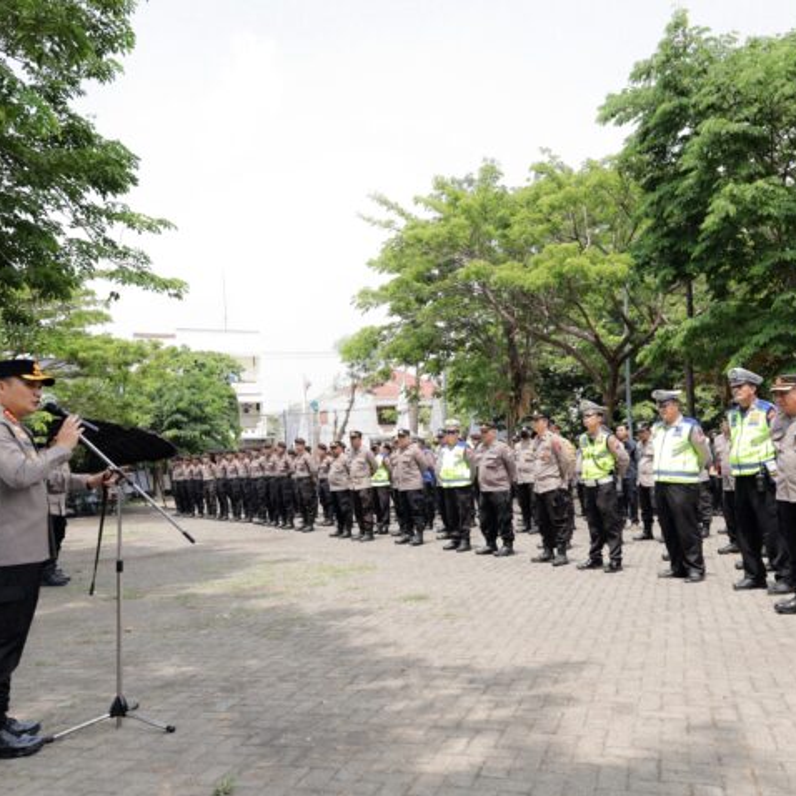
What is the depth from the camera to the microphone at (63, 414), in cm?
474.2
